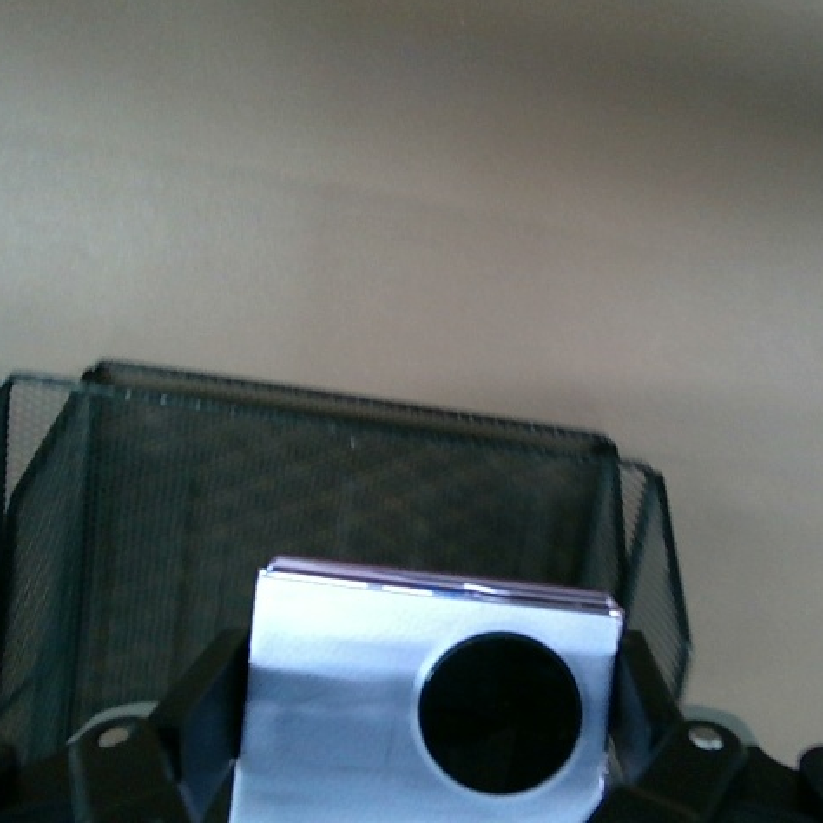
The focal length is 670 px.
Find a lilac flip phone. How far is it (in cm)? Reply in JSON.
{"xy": [440, 698], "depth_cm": 13.3}
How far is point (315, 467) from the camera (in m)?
0.317
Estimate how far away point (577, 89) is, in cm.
31.4
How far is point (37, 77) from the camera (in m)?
0.284
